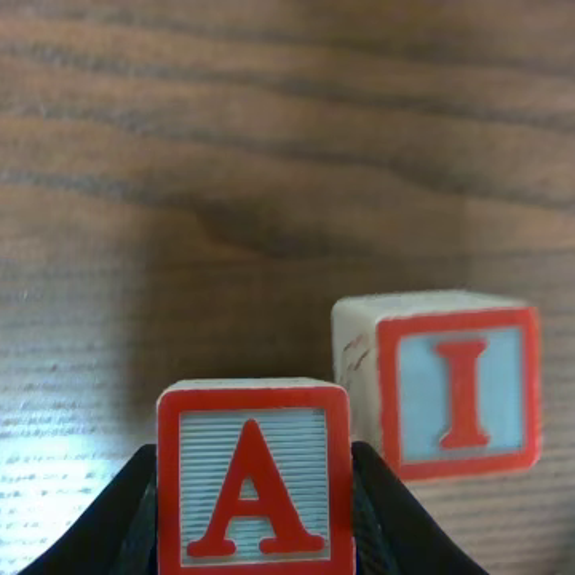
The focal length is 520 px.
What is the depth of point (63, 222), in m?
0.112
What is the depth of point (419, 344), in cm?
8.9
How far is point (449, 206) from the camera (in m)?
0.119
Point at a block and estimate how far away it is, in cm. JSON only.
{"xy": [256, 471], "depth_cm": 7.6}
